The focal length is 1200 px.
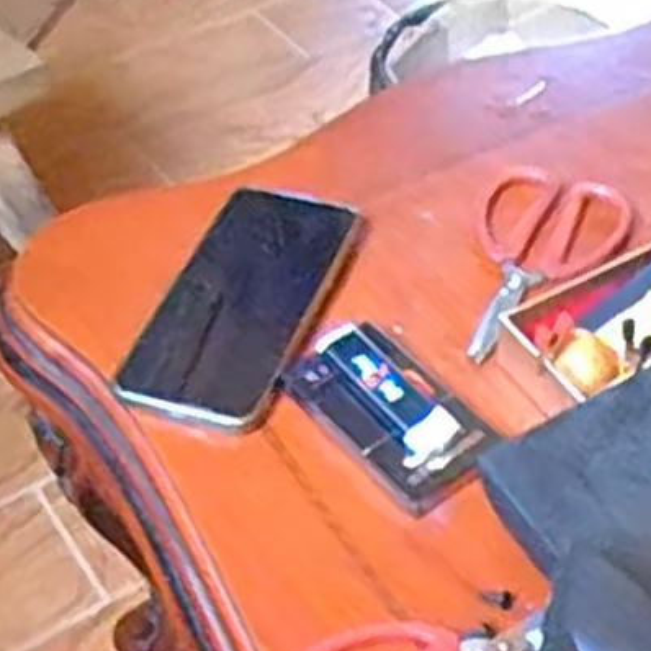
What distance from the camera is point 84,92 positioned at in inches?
65.12

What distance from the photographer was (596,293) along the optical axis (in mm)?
613

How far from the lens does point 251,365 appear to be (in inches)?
27.55

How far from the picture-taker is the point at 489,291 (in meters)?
0.648

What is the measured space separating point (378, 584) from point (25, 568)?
683mm

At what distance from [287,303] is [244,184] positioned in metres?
0.074

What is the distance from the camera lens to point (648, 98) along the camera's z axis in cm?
74.3

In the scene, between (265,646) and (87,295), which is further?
(87,295)

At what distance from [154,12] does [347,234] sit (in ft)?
3.693

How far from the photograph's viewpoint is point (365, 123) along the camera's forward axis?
763mm

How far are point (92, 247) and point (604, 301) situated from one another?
28.9cm

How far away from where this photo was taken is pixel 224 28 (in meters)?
1.716

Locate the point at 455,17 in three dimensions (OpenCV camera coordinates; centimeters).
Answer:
(13.9, -32.8, 126.6)

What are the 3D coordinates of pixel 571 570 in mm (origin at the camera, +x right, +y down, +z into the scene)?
(88, 88, 427)

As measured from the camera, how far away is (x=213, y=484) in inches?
23.17

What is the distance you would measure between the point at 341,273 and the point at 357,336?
0.237 ft

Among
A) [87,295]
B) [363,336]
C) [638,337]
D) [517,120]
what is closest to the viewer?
[638,337]

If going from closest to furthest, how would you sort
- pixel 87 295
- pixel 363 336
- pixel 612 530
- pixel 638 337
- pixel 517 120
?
pixel 612 530, pixel 638 337, pixel 363 336, pixel 87 295, pixel 517 120

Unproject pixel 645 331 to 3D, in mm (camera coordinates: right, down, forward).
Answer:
(146, 3, 540)

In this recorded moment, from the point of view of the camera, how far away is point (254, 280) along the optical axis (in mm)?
696

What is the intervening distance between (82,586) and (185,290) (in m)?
0.518

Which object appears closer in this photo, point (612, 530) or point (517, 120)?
point (612, 530)

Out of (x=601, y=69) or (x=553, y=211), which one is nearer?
(x=553, y=211)
